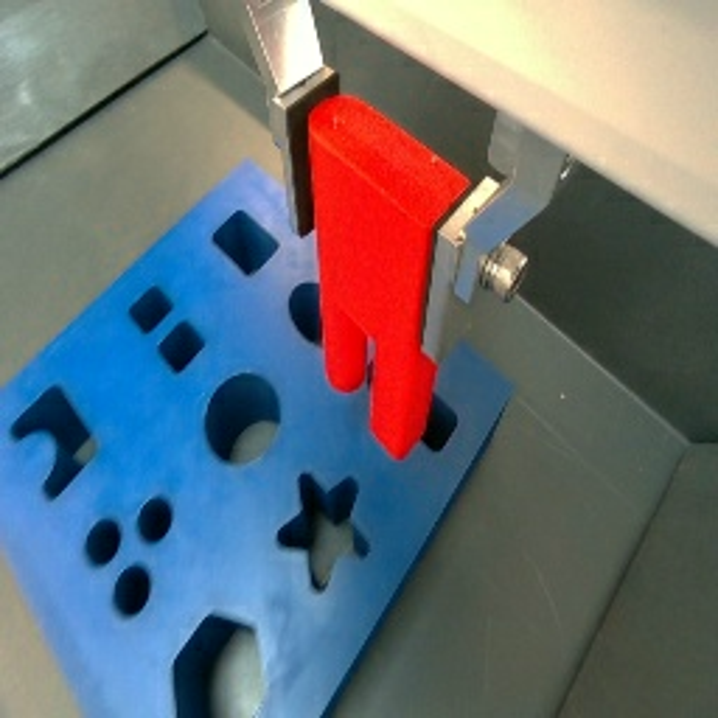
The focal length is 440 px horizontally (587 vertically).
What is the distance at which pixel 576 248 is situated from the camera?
28.4 cm

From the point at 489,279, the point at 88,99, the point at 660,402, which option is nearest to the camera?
the point at 489,279

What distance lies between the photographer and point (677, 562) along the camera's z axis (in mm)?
234

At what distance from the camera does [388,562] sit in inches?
8.41

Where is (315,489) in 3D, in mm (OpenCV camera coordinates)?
(-20, 55, 244)

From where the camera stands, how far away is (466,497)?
27.4 centimetres

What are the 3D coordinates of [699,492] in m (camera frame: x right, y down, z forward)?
(0.202, 0.058, 0.251)

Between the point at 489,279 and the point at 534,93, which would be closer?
the point at 534,93

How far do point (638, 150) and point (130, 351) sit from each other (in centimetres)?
27.1

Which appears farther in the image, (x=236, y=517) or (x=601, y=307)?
(x=601, y=307)

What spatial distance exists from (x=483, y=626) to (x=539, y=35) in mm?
238

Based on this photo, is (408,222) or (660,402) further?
(660,402)

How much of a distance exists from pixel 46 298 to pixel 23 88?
18.2cm

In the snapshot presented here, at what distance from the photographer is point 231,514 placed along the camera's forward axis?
225mm

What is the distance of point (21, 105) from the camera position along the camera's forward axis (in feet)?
1.353

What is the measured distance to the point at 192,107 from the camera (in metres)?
0.437

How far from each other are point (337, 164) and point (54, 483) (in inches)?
8.72

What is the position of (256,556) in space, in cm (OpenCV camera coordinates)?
(-4.7, 7.4, 21.6)

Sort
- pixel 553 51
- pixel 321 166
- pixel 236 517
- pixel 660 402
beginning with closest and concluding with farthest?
pixel 553 51, pixel 321 166, pixel 236 517, pixel 660 402

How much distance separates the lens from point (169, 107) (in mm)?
439

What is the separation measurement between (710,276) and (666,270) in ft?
0.069

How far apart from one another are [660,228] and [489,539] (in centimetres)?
16.4

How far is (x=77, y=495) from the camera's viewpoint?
0.762ft
